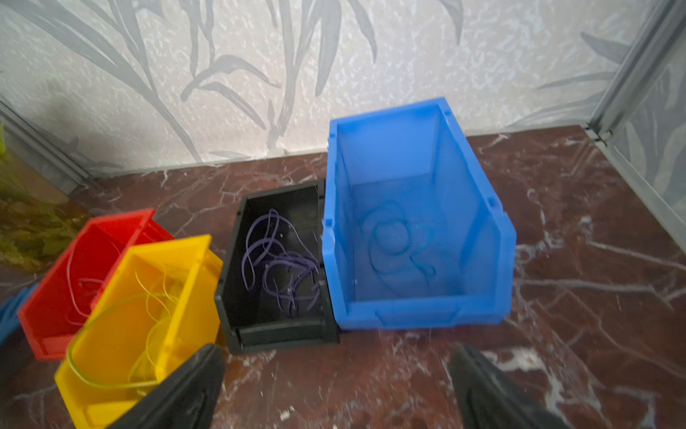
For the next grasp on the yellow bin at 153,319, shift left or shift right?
left
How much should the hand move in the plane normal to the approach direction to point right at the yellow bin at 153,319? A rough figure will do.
24 cm left, then 17 cm down
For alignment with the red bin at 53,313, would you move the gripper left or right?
left
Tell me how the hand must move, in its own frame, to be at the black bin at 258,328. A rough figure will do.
8 cm left, then 12 cm down, then 11 cm forward
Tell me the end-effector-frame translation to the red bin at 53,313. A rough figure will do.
38 cm left, then 16 cm down, then 17 cm forward
